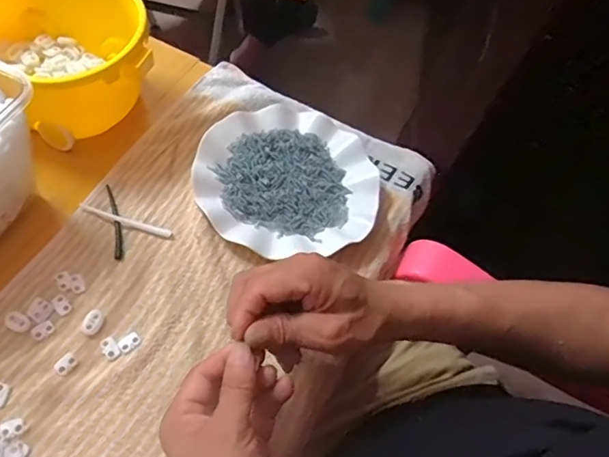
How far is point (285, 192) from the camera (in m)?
0.53
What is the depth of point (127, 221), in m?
0.50
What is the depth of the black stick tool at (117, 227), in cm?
50.6
